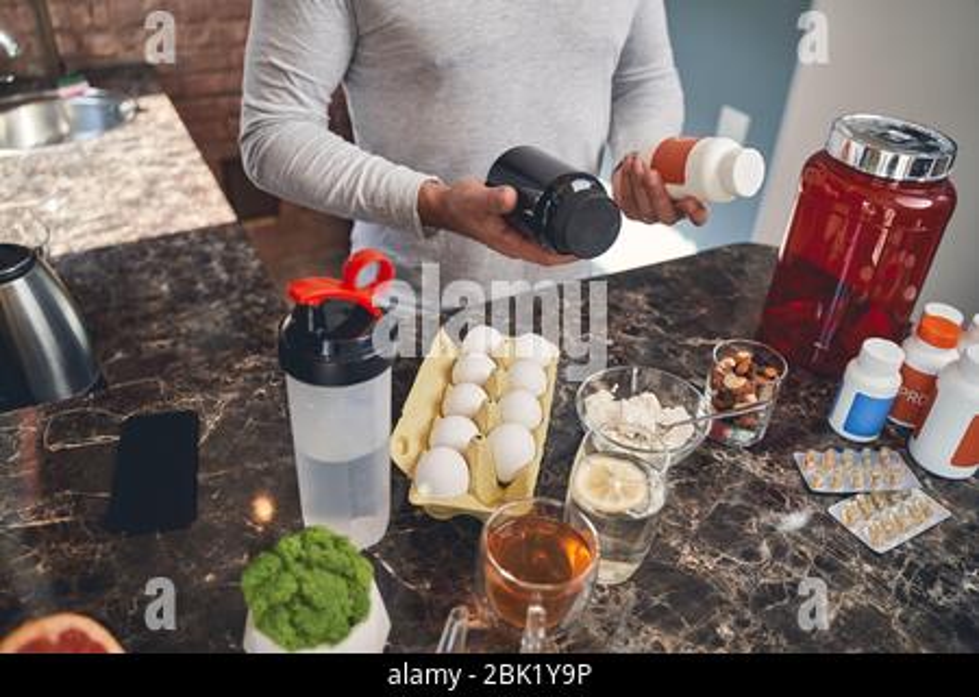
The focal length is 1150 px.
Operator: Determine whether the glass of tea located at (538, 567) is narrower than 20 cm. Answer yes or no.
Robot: yes
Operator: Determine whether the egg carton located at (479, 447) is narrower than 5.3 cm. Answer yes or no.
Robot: no
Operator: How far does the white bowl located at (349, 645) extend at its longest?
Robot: Roughly 9.9 cm.
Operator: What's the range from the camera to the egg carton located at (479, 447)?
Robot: Roughly 86.8 cm.
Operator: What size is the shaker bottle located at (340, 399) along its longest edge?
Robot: Around 19.4 cm, longest side.
